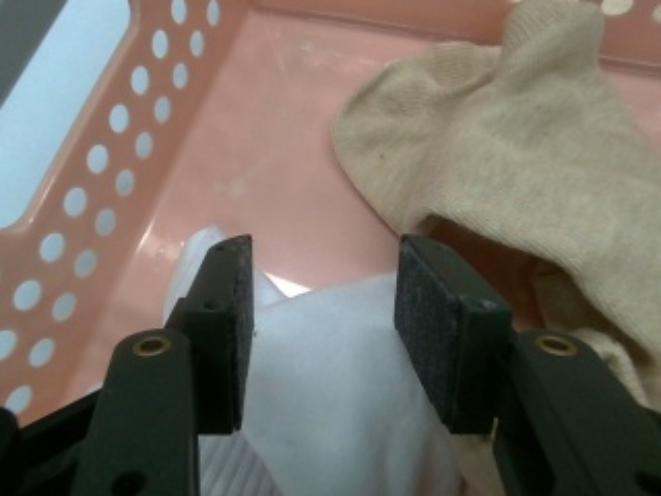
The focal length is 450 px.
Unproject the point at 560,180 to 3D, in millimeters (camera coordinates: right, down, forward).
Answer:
(55, -16, 113)

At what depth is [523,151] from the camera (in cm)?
12.5

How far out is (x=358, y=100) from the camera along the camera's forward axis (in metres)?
0.163

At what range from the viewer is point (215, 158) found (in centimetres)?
17.0

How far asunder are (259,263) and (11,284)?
0.074 metres

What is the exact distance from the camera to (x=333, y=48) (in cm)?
18.1

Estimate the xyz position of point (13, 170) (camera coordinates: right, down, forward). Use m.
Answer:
(-0.137, -0.033, 0.181)

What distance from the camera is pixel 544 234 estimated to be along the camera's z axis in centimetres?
10.5

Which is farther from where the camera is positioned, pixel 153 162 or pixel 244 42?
pixel 244 42

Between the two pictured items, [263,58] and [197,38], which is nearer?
[197,38]

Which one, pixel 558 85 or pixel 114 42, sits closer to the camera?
pixel 558 85

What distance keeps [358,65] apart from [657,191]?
0.109 meters

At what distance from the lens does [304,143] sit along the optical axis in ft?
0.555

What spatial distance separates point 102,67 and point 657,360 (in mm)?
224

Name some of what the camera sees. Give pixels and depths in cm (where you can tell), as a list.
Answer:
- white sock (339, 393)
- beige sock (525, 176): 11.4 cm

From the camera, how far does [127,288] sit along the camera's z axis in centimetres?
15.6

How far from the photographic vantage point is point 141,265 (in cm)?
15.8

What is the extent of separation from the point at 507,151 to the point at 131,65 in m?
0.114
